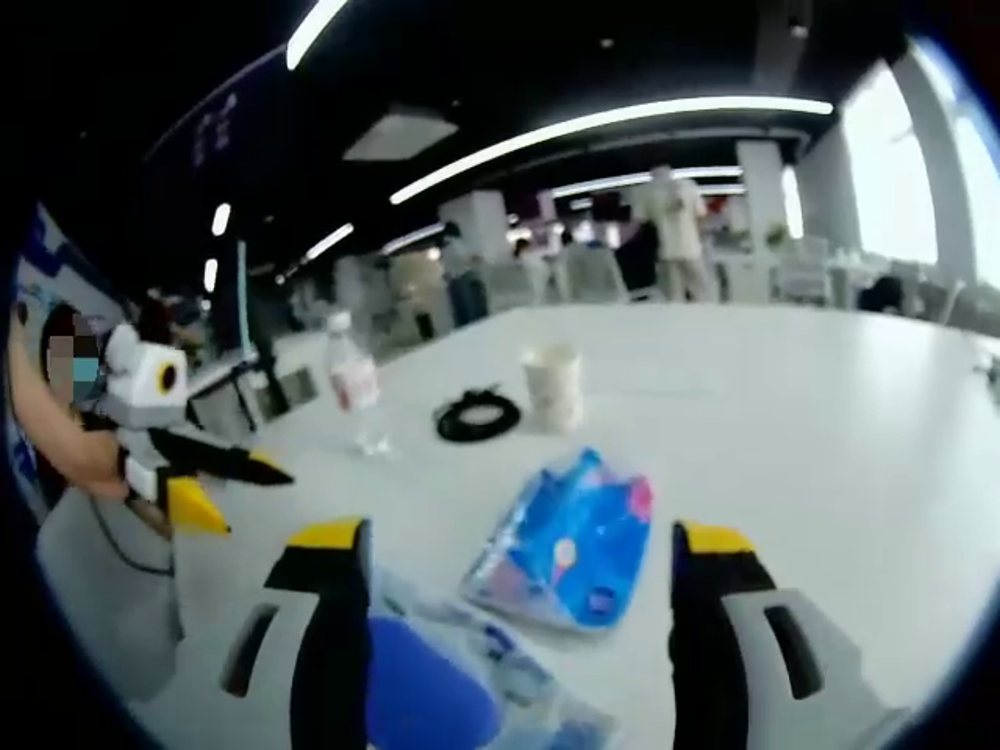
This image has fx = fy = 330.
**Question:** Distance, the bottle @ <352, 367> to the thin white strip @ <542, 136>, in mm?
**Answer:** 4274 millimeters.

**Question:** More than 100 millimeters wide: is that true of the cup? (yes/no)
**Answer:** No.

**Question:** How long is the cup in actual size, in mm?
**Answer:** 99 millimeters.

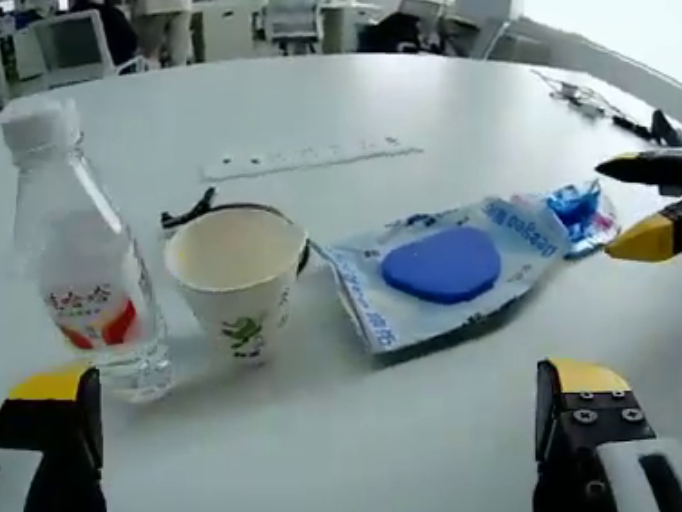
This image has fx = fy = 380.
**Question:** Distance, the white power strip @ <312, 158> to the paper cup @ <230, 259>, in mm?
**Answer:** 274 millimeters.

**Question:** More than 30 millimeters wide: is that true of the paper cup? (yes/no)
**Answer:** Yes.

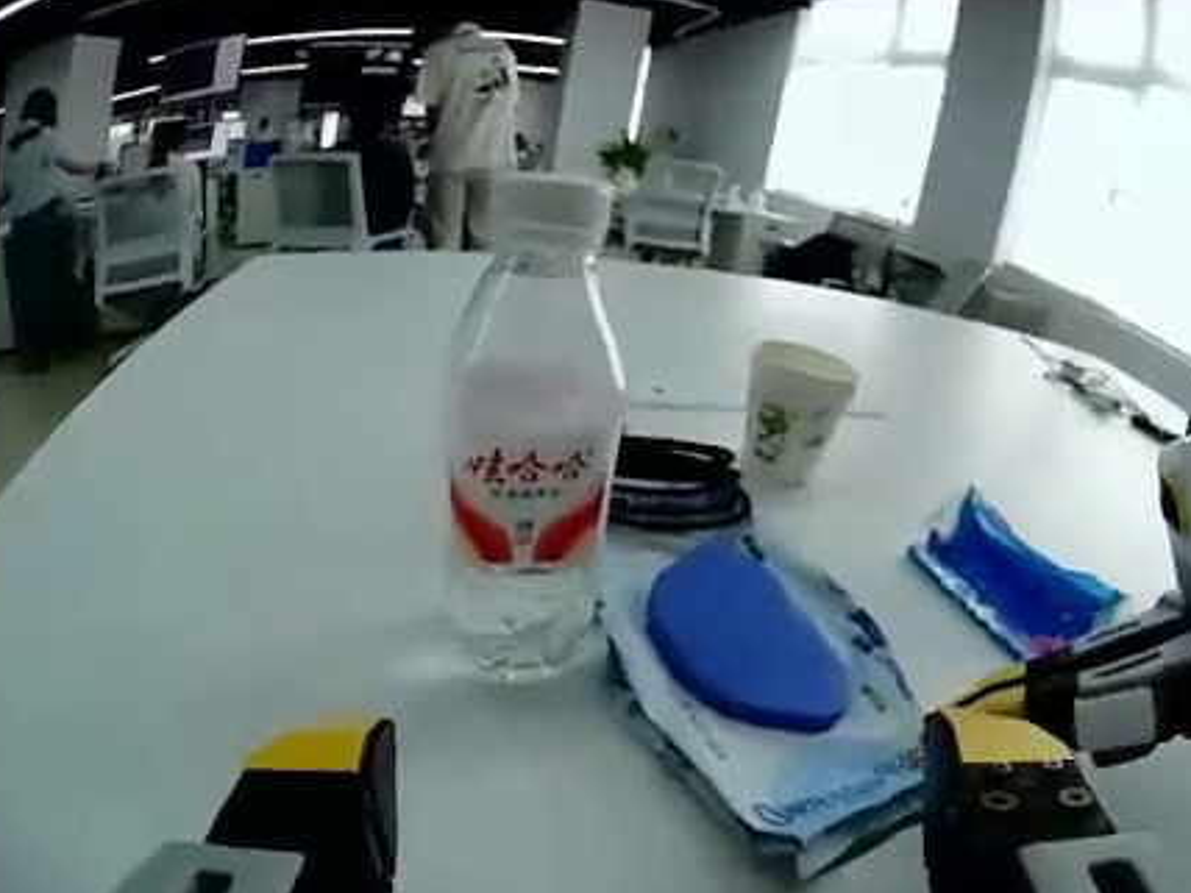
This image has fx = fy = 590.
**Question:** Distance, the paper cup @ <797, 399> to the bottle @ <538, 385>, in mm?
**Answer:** 233 millimeters.

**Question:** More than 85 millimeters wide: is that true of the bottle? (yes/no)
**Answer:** No.

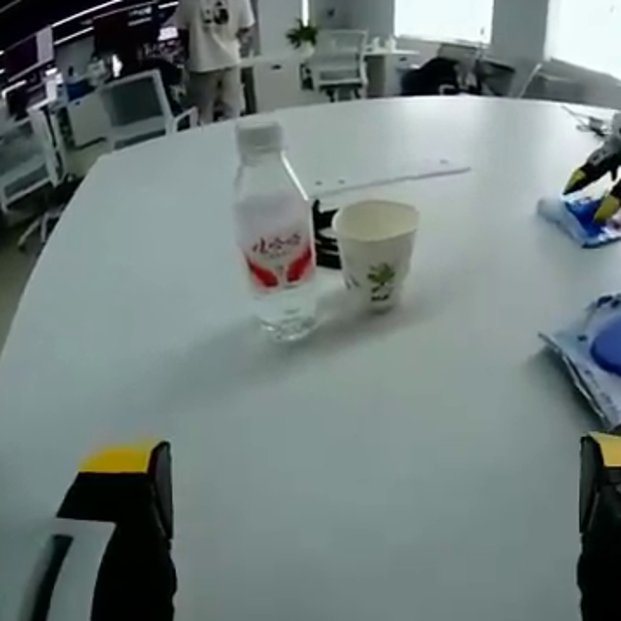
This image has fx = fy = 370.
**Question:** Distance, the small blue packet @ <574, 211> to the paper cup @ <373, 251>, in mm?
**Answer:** 324 millimeters.

